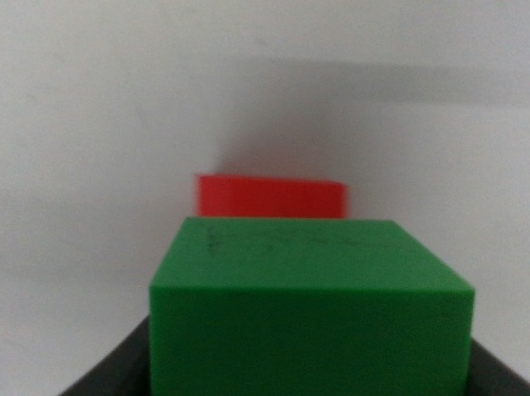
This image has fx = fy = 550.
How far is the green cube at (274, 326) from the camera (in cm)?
9.1
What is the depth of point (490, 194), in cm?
22.9
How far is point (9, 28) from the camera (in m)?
0.22
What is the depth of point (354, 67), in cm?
22.3
